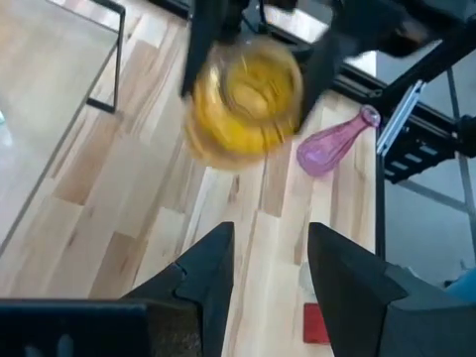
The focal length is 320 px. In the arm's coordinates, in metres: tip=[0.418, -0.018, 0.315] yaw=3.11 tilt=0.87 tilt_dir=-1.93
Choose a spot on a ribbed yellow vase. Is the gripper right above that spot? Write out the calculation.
Ribbed yellow vase: pixel (242, 119)
Spot straight below the gripper: (156, 311)
Error right in the image ~ -0.007 m (as if seen from straight overhead; perspective puts the point's pixel right of the landing spot)
Error up in the image ~ 0.058 m
Image right, in the arm's axes = (cos(yaw), sin(yaw)) = (cos(3.11), sin(3.11)) = (-1.000, 0.032)
Image up, in the arm's axes = (-sin(yaw), cos(yaw)) = (-0.032, -1.000)
Move = error right * image right + error up * image up = -0.007 * (-1.000, 0.032) + 0.058 * (-0.032, -1.000) = (0.005, -0.058) m
Goal = tip + move = (0.418, -0.018) + (0.005, -0.058) = (0.423, -0.076) m
Length of the move = sqrt(0.005**2 + (-0.058)**2) = 0.058 m
Lined up (within 0.02 m)? 0.058 >= 0.02, so no
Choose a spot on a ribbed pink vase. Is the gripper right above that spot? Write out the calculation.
Ribbed pink vase: pixel (321, 150)
Spot straight below the gripper: (156, 311)
Error right in the image ~ 0.227 m
Error up in the image ~ 0.247 m
Image right, in the arm's axes = (cos(yaw), sin(yaw)) = (cos(3.11), sin(3.11)) = (-1.000, 0.032)
Image up, in the arm's axes = (-sin(yaw), cos(yaw)) = (-0.032, -1.000)
Move = error right * image right + error up * image up = 0.227 * (-1.000, 0.032) + 0.247 * (-0.032, -1.000) = (-0.235, -0.240) m
Goal = tip + move = (0.418, -0.018) + (-0.235, -0.240) = (0.183, -0.258) m
Length of the move = sqrt((-0.235)**2 + (-0.240)**2) = 0.336 m
Lined up (within 0.02 m)? 0.336 >= 0.02, so no
